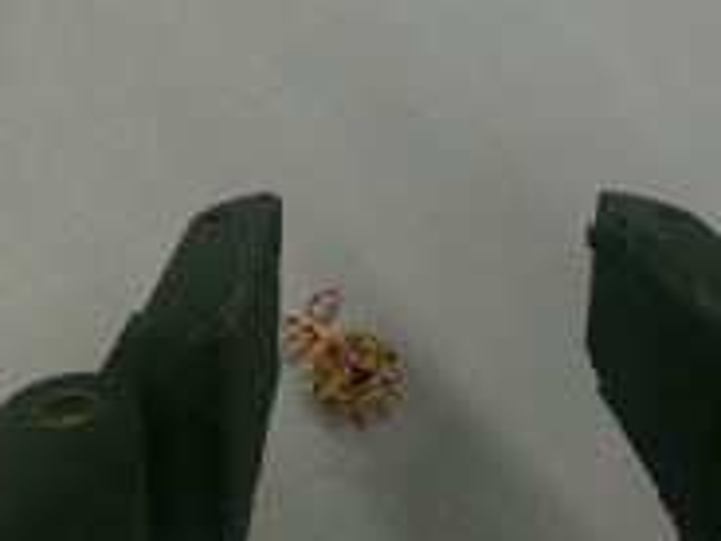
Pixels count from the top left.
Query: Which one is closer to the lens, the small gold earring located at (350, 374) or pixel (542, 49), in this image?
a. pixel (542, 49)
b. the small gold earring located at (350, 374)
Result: b
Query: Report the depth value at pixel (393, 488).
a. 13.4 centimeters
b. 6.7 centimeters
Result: a
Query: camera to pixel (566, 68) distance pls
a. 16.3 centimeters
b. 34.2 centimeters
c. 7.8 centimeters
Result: a
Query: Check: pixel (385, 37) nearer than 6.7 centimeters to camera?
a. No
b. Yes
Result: a
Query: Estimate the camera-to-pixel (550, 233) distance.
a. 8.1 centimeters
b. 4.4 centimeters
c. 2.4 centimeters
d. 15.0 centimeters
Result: d
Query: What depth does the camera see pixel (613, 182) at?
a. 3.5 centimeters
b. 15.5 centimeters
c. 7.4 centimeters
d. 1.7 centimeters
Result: b
